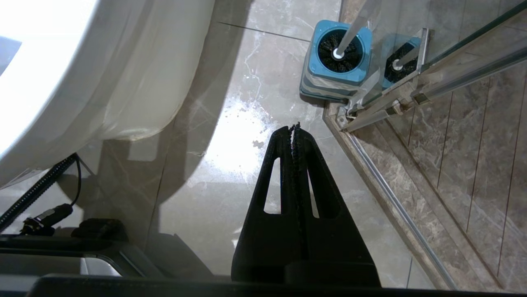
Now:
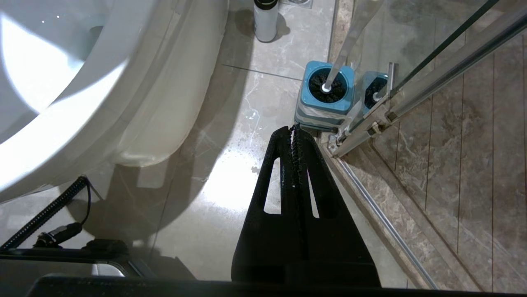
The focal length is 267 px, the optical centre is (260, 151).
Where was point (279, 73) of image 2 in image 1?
[283, 32]
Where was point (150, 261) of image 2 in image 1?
[149, 238]
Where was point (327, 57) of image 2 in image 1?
[339, 12]
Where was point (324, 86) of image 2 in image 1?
[336, 51]
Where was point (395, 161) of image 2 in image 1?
[409, 135]
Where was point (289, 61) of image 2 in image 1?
[295, 18]
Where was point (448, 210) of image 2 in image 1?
[462, 188]
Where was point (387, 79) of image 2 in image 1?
[415, 46]
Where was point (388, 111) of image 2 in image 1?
[416, 91]
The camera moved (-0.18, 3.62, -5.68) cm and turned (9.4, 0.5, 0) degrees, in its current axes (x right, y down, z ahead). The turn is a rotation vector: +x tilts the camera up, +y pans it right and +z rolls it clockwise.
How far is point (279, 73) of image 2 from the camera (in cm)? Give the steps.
In image 1: (283, 32)
Lens distortion: small
With the camera's turn undone = (283, 32) rotated by (-9.4, -0.5, 0) degrees = (279, 81)
Shift in y = 81 - 73 = 8 px, too small to triangulate
Depth by eye ≈ 71.2 cm
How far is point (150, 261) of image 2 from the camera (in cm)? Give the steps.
In image 1: (149, 238)
Lens distortion: small
With the camera's turn undone = (149, 238) rotated by (-9.4, -0.5, 0) degrees = (138, 290)
Shift in y = 290 - 261 = 29 px
Pixels from centre = 290 - 151 = 139 px
Depth = (focal length * move down - pixels from centre * move ahead) / shift = (267 * 3.62 - 139 * (-5.68)) / 29 = (966.54 - (-789.52)) / 29 = 1756.06 / 29 = 60.6 cm
